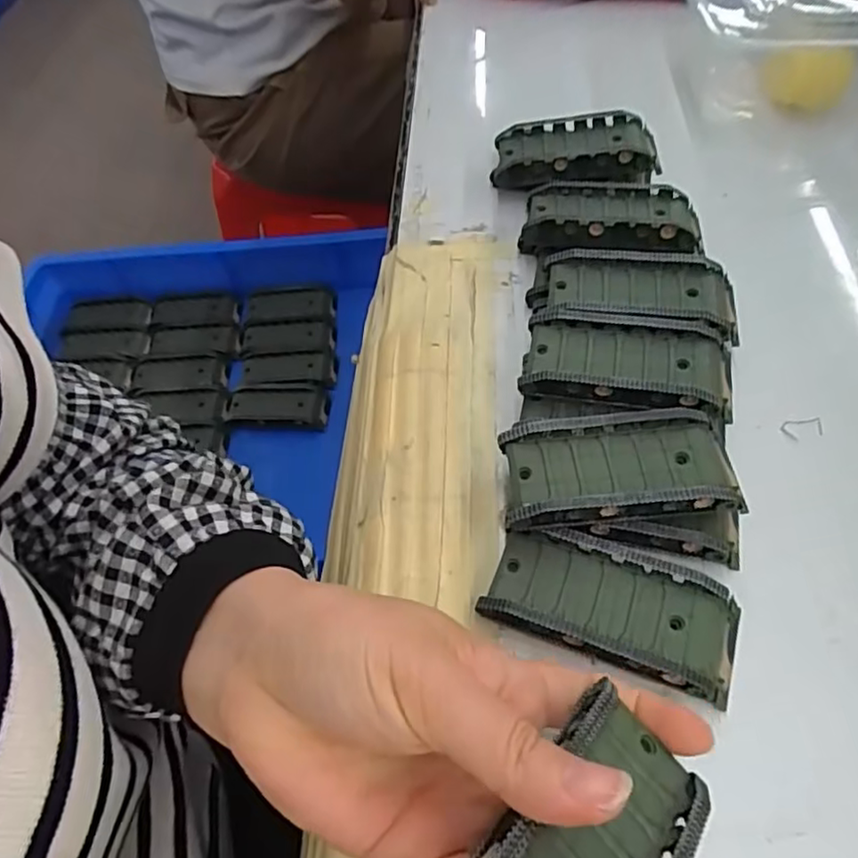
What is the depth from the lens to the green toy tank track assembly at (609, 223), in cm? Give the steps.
Edge pixels: (522, 227), (700, 225)
Actual size across the line of sight ≈ 10.2 cm
Apparent size = √((700 − 522)² + (227 − 225)²) = 178 px
Focal length ≈ 640 px
Distance from the camera = focal length × actual size / apparent size = 640 × 10.2 / 178 = 36.7 cm
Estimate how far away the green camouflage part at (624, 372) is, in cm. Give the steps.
Edge pixels: (523, 357), (731, 384)
Actual size across the line of sight ≈ 10.2 cm
Apparent size = √((731 − 523)² + (384 − 357)²) = 210 px
Distance from the camera = focal length × actual size / apparent size = 640 × 10.2 / 210 = 31.1 cm
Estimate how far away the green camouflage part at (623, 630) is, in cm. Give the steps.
Edge pixels: (499, 561), (735, 656)
Actual size across the line of sight ≈ 10.1 cm
Apparent size = √((735 − 499)² + (656 − 561)²) = 254 px
Distance from the camera = focal length × actual size / apparent size = 640 × 10.1 / 254 = 25.4 cm
